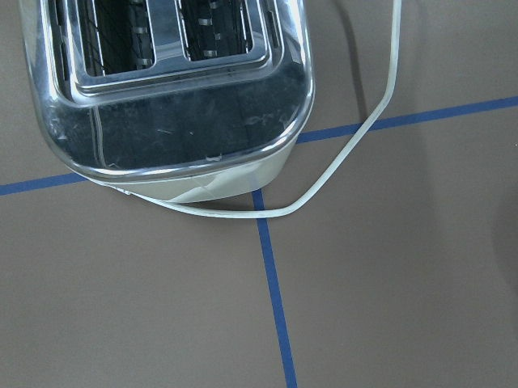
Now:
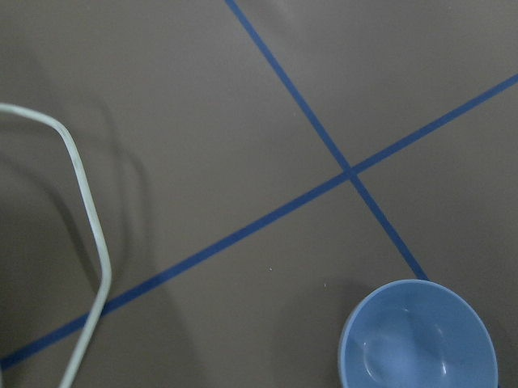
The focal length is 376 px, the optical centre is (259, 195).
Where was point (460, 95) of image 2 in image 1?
out of view
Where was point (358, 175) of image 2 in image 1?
out of view
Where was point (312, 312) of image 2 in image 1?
out of view
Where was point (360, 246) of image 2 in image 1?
out of view
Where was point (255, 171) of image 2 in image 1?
out of view
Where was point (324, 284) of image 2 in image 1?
out of view
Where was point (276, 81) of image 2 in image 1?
out of view
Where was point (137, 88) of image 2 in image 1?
out of view
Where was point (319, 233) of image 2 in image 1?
out of view
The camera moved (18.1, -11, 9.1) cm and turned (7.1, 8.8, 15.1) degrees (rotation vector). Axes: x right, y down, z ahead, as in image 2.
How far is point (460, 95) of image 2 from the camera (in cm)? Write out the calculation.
Match in image 1: out of view, so can't triangulate
Depth by eye ≈ 40.4 cm
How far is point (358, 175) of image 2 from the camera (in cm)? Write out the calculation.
Match in image 1: out of view, so can't triangulate
Depth by eye ≈ 36.3 cm
